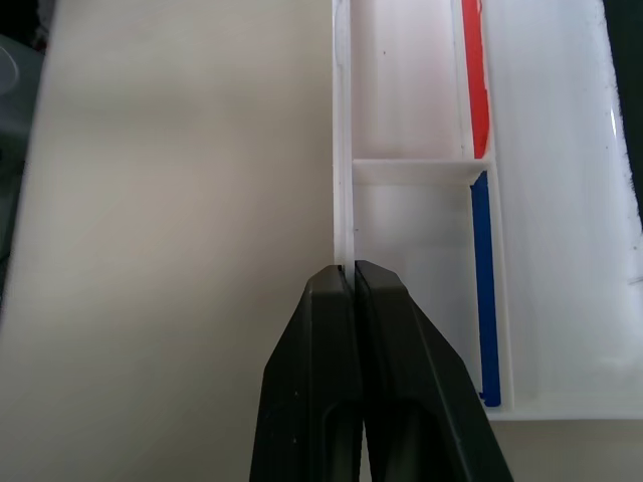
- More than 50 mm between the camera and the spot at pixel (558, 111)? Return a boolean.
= true
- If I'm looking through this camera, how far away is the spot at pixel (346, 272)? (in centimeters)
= 8.8
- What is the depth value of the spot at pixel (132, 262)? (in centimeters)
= 12.8
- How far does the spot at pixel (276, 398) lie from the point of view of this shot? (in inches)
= 2.4
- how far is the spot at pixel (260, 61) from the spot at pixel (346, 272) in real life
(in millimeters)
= 100
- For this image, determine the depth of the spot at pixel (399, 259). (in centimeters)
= 11.4
